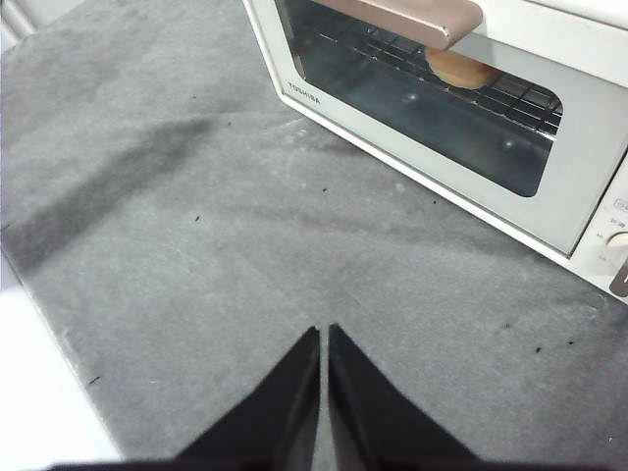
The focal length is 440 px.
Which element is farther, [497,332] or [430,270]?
[430,270]

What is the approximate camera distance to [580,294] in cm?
31.2

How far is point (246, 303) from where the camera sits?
359 mm

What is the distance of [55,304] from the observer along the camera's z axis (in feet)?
1.30

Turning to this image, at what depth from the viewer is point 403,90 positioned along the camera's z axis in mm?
414

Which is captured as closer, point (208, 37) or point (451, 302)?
point (451, 302)

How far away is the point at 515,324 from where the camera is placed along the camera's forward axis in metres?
0.31

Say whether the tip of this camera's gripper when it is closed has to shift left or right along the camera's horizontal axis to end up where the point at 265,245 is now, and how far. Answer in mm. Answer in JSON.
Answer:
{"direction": "left", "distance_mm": 50}

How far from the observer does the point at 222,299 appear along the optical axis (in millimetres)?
366

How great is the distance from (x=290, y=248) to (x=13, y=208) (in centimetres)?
31.8

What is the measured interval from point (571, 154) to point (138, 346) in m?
0.33

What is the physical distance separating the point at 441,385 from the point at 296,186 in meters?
0.21

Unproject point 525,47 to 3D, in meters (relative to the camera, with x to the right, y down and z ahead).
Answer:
(0.092, -0.085, 0.202)

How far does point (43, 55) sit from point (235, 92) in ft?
1.09

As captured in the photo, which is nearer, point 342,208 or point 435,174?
point 435,174

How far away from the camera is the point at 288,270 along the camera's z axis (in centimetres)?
36.8

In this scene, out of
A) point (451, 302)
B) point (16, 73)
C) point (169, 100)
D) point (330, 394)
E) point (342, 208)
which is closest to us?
point (330, 394)

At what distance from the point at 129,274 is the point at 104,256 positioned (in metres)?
0.04

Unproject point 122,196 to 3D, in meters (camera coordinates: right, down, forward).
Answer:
(-0.202, -0.038, 0.449)

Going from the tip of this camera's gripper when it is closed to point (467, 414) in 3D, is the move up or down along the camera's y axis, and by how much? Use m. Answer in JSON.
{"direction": "down", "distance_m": 0.087}

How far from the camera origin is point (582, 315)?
0.30 metres

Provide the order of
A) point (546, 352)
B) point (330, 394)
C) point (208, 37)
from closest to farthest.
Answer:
point (330, 394), point (546, 352), point (208, 37)

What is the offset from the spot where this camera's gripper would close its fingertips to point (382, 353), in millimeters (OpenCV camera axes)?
(42, 56, 195)

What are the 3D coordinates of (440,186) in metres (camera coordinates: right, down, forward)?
(0.094, -0.037, 0.351)

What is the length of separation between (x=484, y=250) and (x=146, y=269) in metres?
0.29

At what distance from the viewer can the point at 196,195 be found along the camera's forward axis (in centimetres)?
43.1

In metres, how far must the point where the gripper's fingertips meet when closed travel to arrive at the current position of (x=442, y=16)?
0.16
